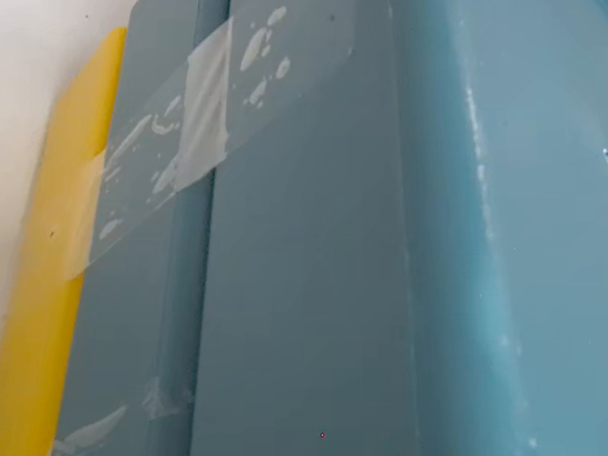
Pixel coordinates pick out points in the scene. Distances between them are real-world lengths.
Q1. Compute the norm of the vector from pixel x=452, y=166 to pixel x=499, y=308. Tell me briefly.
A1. Approximately 2.4 centimeters.

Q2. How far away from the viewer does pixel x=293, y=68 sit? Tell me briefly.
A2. Close to 14.7 centimeters.

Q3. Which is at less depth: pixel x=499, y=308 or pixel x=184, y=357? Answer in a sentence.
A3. It's pixel x=499, y=308.

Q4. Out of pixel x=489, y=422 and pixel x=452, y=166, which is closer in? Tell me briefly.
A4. Looks like pixel x=489, y=422.

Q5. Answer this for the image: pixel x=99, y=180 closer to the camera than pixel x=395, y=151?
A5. no

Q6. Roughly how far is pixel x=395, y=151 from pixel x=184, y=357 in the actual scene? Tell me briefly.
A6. Close to 7.1 centimeters.

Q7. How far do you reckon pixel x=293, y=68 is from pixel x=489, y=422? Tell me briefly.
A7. approx 9.3 centimeters

